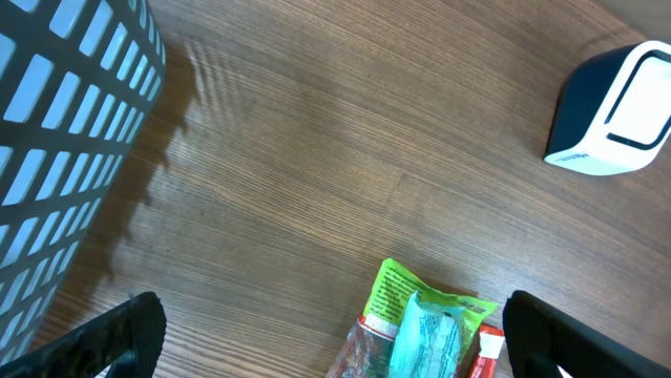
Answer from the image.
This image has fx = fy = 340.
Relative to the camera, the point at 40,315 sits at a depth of 11.1 inches.
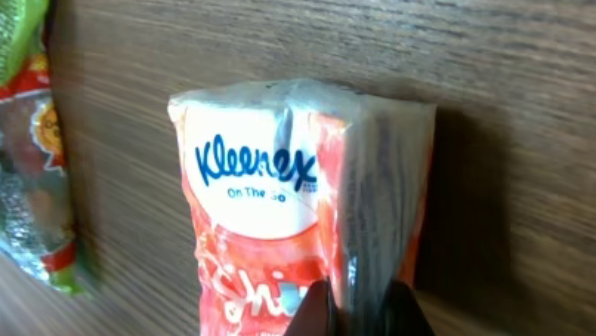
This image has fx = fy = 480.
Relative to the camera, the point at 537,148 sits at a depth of 3.0 inches.
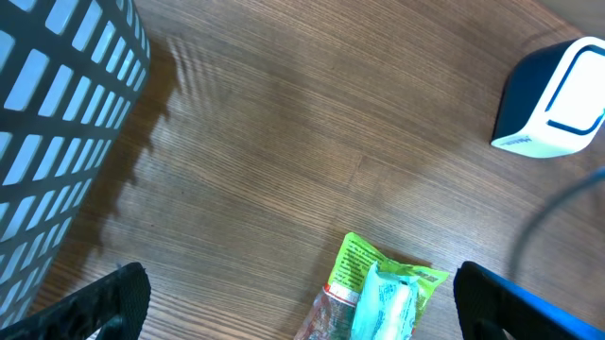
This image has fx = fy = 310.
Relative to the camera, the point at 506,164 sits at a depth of 15.6 inches.
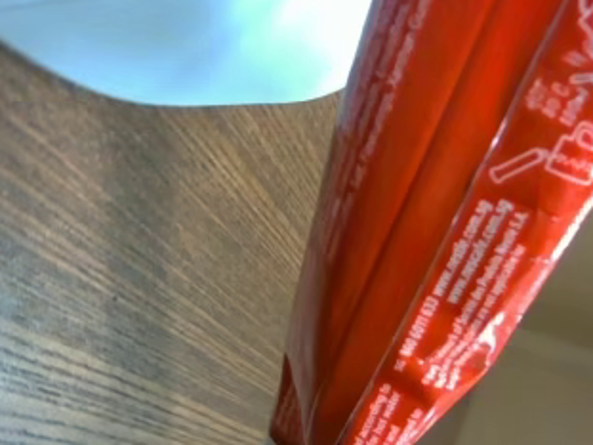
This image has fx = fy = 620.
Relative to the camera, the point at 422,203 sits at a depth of 2.5 inches.
